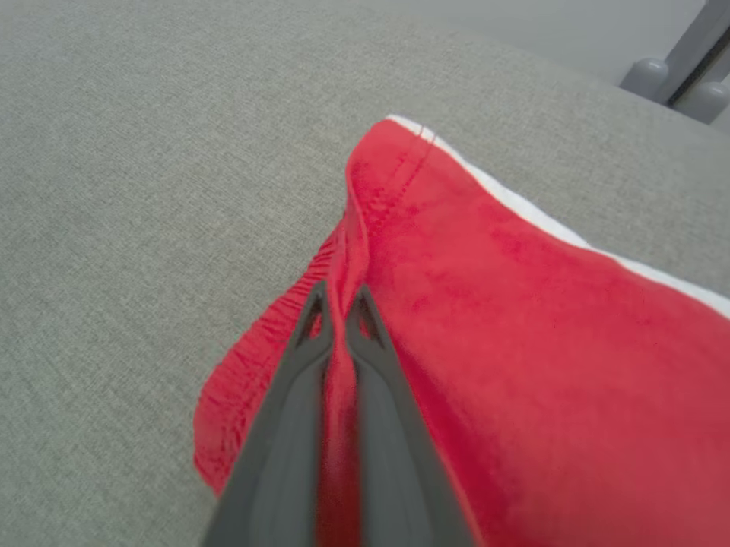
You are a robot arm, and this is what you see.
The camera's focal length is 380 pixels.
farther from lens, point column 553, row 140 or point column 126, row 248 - Point column 553, row 140.
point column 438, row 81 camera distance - 9 inches.
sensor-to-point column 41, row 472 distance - 5 inches.
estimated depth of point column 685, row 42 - 16 inches.
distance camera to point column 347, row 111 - 9 inches.
